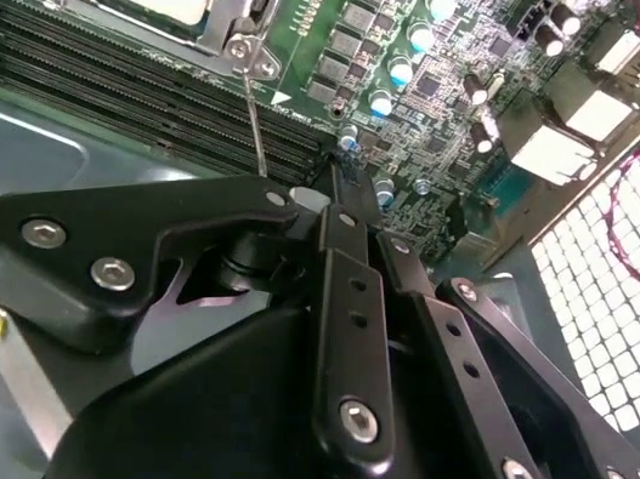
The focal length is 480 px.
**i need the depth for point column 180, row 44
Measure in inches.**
6.9

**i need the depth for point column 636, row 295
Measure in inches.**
5.5

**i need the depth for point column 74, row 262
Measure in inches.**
2.8

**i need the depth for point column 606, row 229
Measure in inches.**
6.2

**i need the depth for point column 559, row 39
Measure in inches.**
6.2

